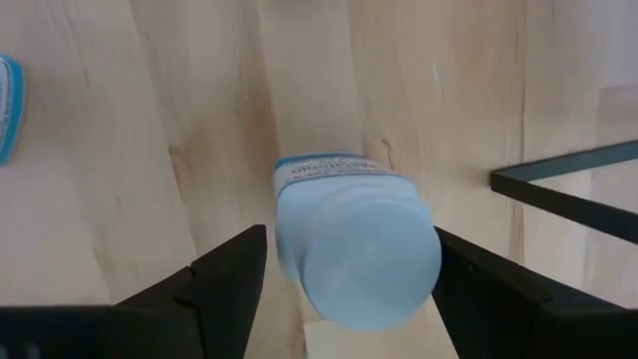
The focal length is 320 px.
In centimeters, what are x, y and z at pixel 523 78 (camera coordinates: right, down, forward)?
(10.9, -5.4, 16.7)

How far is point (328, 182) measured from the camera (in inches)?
4.21

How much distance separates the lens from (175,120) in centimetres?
14.4

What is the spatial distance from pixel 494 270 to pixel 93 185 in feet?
0.523

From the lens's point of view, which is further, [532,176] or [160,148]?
[532,176]

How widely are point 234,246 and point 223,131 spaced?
78 millimetres

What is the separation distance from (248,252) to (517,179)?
0.488 feet

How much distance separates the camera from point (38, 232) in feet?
0.478

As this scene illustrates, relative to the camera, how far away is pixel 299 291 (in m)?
0.175

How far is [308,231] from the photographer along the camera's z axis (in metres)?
0.091

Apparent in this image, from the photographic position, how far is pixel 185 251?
0.523ft

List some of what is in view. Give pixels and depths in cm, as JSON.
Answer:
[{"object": "blue-edged label", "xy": [333, 170], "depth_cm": 12.0}]

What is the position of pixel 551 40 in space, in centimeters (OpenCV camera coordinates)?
(12.1, -7.3, 16.5)

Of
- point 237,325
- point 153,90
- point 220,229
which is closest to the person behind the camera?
point 237,325

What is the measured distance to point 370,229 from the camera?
86mm

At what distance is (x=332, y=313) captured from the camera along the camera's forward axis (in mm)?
87

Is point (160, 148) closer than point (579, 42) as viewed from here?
Yes

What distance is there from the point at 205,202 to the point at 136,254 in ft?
0.139
